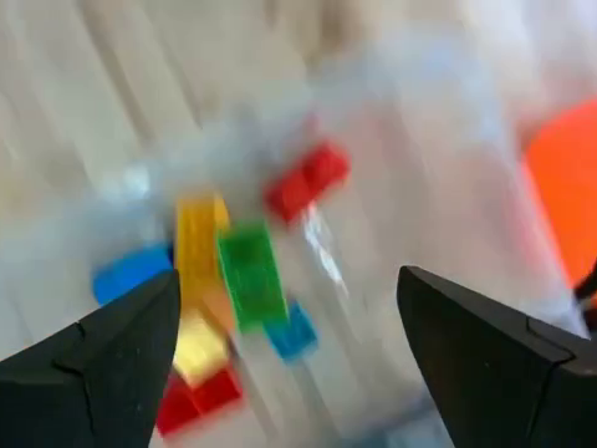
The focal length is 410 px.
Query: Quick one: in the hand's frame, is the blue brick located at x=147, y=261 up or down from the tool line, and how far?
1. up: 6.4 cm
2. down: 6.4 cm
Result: 2.
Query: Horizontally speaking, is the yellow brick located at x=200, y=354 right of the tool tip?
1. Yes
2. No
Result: 2.
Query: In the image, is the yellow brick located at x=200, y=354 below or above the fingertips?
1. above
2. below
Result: 2.
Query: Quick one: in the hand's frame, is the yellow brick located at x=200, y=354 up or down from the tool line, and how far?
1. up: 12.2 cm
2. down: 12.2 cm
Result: 2.
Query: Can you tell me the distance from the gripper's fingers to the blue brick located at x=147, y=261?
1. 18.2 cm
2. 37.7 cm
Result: 1.
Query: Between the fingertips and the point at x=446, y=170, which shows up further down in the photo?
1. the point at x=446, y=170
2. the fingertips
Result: 2.
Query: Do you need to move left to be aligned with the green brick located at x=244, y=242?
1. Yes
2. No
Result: 1.
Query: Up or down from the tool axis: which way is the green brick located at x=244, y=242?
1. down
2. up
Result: 1.
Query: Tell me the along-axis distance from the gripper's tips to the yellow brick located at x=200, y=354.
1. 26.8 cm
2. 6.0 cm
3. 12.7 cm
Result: 3.
